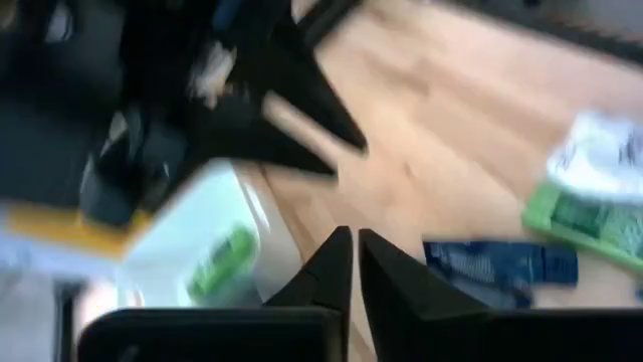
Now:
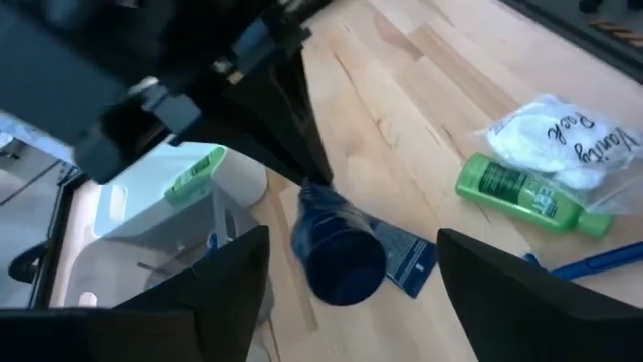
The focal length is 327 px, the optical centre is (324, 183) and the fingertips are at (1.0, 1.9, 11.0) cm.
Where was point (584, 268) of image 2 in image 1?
out of view
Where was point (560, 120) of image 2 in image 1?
[625, 140]
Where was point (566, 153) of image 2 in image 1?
out of view
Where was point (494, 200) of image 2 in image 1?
[571, 232]
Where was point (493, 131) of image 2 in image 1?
[562, 166]
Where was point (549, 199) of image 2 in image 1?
[638, 237]
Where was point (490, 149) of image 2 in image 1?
[560, 182]
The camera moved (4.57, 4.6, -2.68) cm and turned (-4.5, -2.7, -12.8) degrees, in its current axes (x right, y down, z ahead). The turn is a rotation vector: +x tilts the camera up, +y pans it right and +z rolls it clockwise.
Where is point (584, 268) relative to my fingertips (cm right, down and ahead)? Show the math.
In image 1: out of view, so can't triangulate
Estimated depth ≈ 20.2 cm
Right of the camera ≈ 16.3 cm
Down from the camera ≈ 5.3 cm
Offset = (right, down, depth) - fingertips = (16.3, 5.3, 20.2) - (1.0, 1.9, 11.0) = (15.3, 3.4, 9.2) cm
Between the fingers? no
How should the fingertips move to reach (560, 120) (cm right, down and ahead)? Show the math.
In image 1: (625, 140)
Lens distortion: small
Corrected for the turn = (625, 140) rotated by (4.5, 2.7, 12.8) degrees = (662, 185)
Shift in x = 662 - 560 = 102 px
Pixels from centre = 662 - 324 = 338 px
Depth = (focal length * move right - pixels from centre * move ahead) / shift = (327 * 4.57 - 338 * (-2.68)) / 102 = (1494.39 - (-905.84)) / 102 = 2400.23 / 102 = 23.5 cm
Right of the camera ≈ 17.2 cm
Down from the camera ≈ -4.6 cm
Offset = (right, down, depth) - fingertips = (17.2, -4.6, 23.5) - (1.0, 1.9, 11.0) = (16.2, -6.5, 12.5) cm
Between the fingers? no
